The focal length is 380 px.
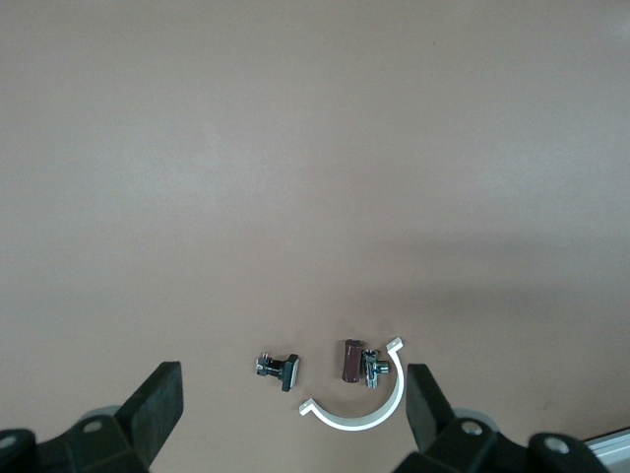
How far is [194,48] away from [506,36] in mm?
473

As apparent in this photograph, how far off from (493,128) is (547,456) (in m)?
0.581

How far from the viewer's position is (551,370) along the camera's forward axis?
0.617 meters

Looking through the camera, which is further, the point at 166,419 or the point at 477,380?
the point at 477,380

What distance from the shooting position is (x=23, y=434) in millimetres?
101

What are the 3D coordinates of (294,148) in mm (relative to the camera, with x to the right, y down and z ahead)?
(-36, -143, 591)

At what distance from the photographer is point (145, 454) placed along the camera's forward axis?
12.9cm

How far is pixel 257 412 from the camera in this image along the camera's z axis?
2.080ft

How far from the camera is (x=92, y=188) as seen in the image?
0.603 meters

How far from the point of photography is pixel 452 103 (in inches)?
22.83

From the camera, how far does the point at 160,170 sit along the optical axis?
59.8cm

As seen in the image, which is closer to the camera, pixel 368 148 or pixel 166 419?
pixel 166 419

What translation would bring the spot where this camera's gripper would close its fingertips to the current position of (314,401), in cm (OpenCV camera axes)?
(0.4, 20.3, 46.4)

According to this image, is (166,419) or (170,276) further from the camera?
(170,276)

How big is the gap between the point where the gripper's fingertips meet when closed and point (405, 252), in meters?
0.465

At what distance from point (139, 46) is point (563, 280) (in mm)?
757

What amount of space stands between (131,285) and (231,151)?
27.2 centimetres

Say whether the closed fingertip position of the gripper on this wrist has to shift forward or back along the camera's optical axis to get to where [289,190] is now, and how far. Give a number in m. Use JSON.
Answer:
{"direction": "forward", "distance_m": 0.434}

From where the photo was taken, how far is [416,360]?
620 millimetres

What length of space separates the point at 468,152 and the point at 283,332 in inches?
16.04

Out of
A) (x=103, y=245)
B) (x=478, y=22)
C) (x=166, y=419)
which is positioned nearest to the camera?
(x=166, y=419)

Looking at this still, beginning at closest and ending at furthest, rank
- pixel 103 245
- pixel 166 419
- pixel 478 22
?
pixel 166 419, pixel 478 22, pixel 103 245

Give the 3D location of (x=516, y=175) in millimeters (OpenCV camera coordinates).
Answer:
(308, -101, 589)

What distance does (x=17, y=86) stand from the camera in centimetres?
58.8

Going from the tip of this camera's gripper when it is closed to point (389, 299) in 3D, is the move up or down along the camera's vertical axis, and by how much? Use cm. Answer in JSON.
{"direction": "down", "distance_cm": 3.1}

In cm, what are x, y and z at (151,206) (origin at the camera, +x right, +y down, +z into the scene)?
(-26.5, -5.4, 60.4)

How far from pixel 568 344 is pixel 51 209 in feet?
2.826
